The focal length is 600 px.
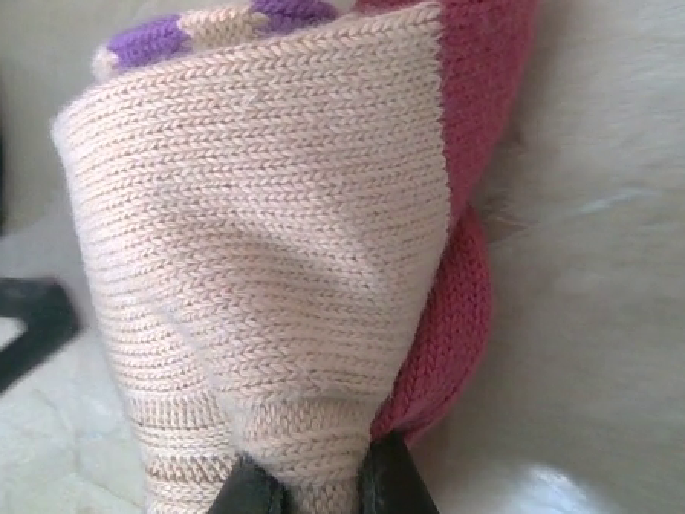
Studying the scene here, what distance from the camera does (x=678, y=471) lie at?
0.292 feet

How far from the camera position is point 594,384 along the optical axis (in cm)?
9.4

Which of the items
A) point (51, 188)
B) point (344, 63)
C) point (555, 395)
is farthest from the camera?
point (51, 188)

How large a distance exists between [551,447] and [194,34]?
0.08 m

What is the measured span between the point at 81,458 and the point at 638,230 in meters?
0.19

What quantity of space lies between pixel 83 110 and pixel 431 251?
4.9 cm

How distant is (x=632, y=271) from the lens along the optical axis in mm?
89

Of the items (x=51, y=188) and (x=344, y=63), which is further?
(x=51, y=188)

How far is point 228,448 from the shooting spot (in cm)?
8.4

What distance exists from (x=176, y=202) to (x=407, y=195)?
0.03m

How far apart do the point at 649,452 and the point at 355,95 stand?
68 mm

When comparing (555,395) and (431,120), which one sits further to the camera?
(555,395)

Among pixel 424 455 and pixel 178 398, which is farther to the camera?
pixel 424 455

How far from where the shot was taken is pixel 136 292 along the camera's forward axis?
0.08 metres

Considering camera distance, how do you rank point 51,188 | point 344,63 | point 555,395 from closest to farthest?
point 344,63
point 555,395
point 51,188

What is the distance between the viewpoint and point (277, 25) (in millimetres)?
78

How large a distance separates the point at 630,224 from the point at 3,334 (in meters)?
0.23

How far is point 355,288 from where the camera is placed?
2.98 inches

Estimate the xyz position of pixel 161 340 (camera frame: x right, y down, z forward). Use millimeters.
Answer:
(-25, 12, 82)

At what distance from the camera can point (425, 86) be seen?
0.243ft

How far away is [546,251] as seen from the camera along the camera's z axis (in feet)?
0.32

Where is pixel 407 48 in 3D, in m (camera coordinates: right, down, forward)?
(0.008, -0.025, 0.072)

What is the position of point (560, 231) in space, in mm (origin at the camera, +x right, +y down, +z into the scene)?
(34, -4, 95)
